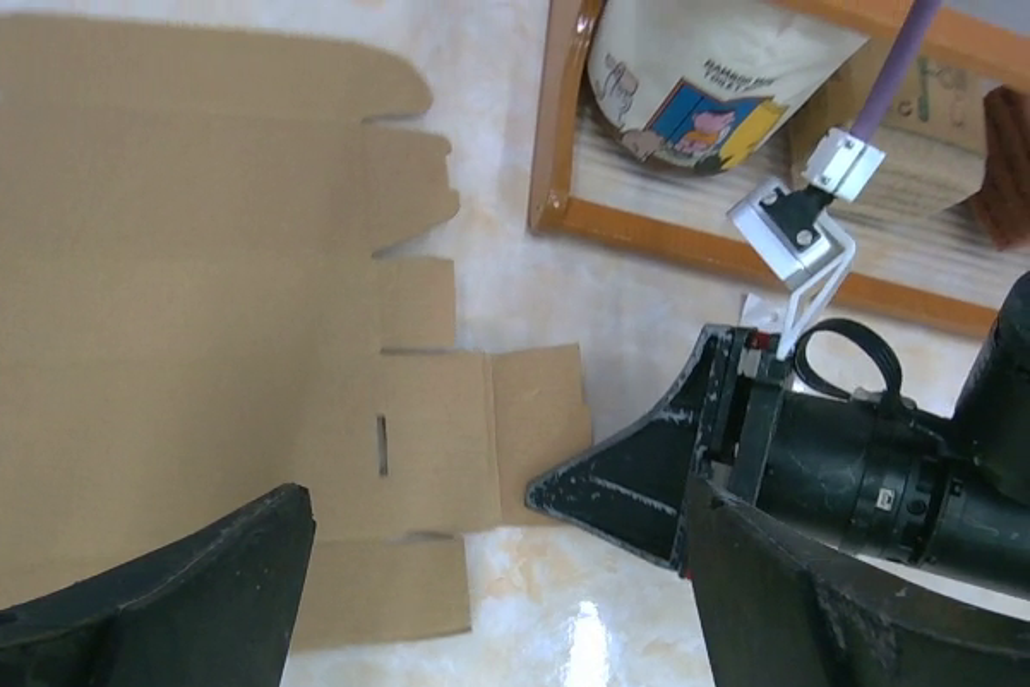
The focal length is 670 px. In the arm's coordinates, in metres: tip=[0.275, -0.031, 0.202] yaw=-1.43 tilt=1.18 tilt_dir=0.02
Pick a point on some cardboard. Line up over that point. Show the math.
Cardboard: at (175, 333)
Going straight down, the gripper lands at: (391, 558)
Error right in the image ≈ -0.109 m
Error up in the image ≈ 0.103 m
Image right, in the arm's axes = (cos(yaw), sin(yaw)) = (cos(-1.43), sin(-1.43)) = (0.140, -0.990)
Image up, in the arm's axes = (-sin(yaw), cos(yaw)) = (0.990, 0.140)
Move = error right * image right + error up * image up = -0.109 * (0.140, -0.990) + 0.103 * (0.990, 0.140) = (0.087, 0.122) m
Target = tip + move = (0.275, -0.031) + (0.087, 0.122) = (0.362, 0.091) m
Length of the move = sqrt(0.087^2 + 0.122^2) = 0.150 m
Lined up to begin with (within 0.02 m)? 0.150 >= 0.02, so no
